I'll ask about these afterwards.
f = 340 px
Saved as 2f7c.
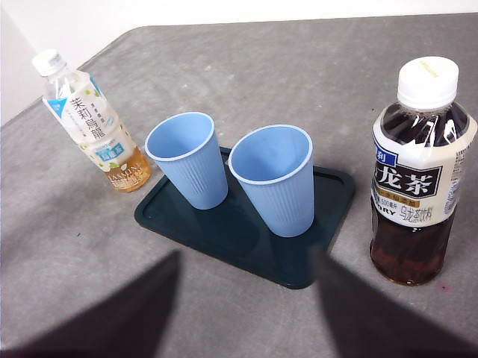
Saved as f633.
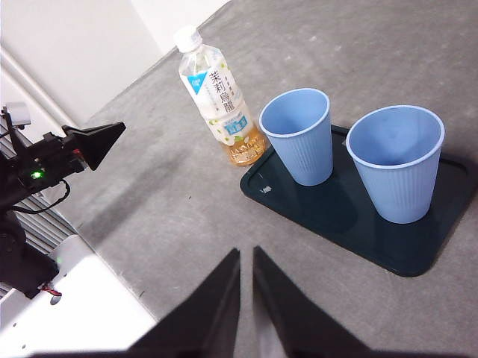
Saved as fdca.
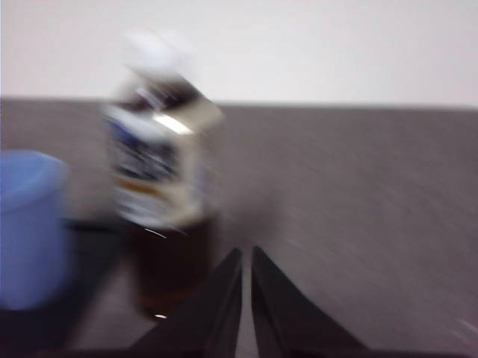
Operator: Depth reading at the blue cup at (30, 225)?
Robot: about 226 mm
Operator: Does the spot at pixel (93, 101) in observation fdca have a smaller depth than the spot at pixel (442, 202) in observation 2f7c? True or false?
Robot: false
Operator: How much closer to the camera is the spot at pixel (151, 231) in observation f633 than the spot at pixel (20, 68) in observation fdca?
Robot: 184 mm
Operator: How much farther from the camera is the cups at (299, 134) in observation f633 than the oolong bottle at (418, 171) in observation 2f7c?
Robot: 150 mm
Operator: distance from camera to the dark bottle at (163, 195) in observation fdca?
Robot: about 196 mm
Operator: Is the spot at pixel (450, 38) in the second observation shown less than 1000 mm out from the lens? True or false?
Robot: true
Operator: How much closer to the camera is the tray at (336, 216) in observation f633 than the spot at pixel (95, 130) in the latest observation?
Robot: 164 mm
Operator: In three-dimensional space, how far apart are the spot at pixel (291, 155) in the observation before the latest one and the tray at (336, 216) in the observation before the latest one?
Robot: about 90 mm
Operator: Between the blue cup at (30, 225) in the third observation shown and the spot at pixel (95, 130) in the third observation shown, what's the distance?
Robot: about 369 mm
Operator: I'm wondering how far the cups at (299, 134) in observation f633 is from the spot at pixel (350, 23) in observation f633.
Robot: about 419 mm
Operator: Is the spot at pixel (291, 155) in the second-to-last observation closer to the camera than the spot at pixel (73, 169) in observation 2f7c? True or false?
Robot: true
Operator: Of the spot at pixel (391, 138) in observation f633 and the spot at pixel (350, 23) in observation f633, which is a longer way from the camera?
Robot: the spot at pixel (350, 23) in observation f633
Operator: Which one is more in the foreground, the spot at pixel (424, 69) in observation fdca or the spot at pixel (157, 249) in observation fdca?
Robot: the spot at pixel (157, 249) in observation fdca
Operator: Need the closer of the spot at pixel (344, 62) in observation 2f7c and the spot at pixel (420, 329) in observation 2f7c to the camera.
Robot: the spot at pixel (420, 329) in observation 2f7c
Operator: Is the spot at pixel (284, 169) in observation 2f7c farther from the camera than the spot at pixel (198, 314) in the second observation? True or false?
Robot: true
